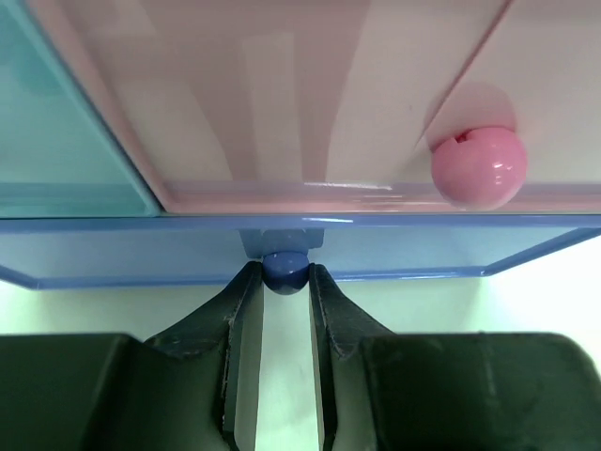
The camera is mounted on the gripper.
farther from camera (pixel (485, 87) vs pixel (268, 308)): pixel (268, 308)
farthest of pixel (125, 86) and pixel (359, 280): pixel (359, 280)
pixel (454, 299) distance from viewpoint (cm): 18.2
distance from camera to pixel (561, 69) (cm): 7.0
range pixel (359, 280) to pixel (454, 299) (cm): 5.1
